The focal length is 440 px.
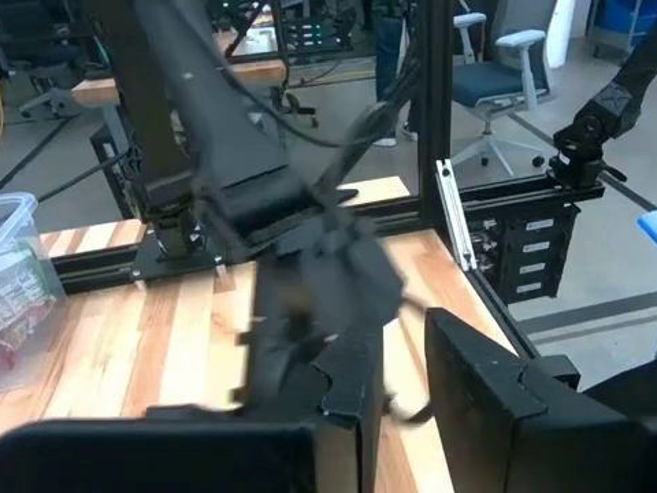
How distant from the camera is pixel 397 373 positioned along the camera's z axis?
0.442 meters

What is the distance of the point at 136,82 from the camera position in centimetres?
45.4

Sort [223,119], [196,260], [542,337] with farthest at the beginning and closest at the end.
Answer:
[542,337], [196,260], [223,119]

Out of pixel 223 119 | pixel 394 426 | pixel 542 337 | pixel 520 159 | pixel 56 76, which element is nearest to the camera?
pixel 223 119

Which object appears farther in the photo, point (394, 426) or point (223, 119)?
point (394, 426)

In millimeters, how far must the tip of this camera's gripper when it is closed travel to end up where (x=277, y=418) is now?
58

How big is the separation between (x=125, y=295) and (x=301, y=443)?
0.636 m

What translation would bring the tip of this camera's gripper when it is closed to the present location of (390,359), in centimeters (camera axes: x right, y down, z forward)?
(4.5, 9.7, 34.9)

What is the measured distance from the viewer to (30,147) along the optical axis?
3.760 meters

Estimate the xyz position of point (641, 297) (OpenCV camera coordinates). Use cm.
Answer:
(123.6, 20.3, 163.7)

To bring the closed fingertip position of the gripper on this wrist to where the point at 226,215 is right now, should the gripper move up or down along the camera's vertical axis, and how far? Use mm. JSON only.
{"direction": "up", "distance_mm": 40}

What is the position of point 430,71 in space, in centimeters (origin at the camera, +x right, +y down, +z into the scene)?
(12.4, -21.2, 53.0)

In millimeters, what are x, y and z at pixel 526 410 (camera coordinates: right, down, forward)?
(27, 22, 58)

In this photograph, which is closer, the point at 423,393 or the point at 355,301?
the point at 355,301

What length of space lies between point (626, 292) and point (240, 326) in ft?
5.668

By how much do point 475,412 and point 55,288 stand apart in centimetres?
62.7

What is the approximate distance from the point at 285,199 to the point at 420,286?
0.937ft

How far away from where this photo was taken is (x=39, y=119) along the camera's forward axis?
4370 mm

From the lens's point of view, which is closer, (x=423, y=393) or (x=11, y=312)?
(x=423, y=393)

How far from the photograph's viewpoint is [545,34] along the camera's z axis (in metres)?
2.213

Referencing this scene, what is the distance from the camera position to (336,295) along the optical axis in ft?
0.822

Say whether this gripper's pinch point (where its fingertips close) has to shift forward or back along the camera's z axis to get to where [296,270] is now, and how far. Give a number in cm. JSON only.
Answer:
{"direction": "forward", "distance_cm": 15.9}

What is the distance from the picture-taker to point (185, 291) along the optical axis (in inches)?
23.62

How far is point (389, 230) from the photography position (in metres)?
0.652

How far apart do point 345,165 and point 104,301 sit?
361 mm

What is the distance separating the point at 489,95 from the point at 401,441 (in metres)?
2.330

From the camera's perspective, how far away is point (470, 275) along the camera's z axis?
1.819 feet
